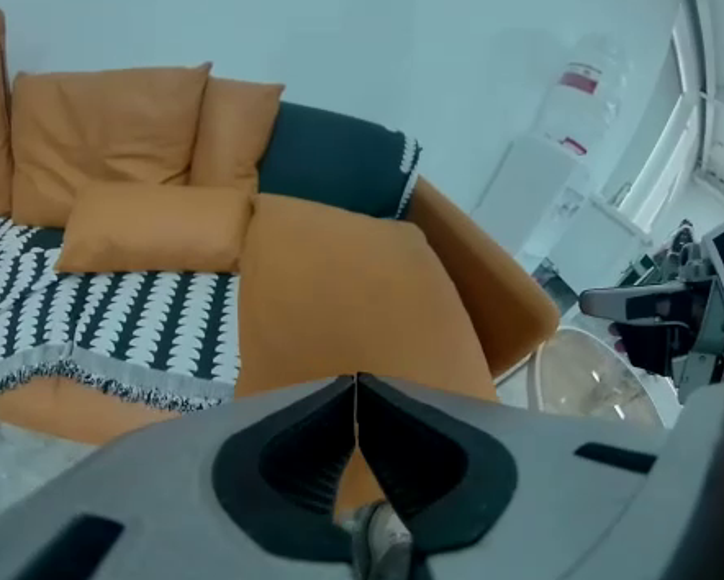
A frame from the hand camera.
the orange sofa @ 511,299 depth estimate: 46.3 cm.
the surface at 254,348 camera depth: 26.8 cm.
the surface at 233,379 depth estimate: 32.2 cm.
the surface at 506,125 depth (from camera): 74.9 cm.
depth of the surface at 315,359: 27.4 cm.
